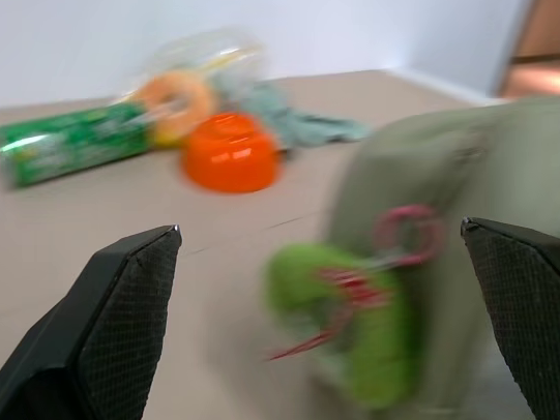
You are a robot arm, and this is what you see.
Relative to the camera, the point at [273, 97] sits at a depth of 53.3 centimeters.
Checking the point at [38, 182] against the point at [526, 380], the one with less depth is the point at [526, 380].
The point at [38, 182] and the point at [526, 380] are 41.8 centimeters apart.
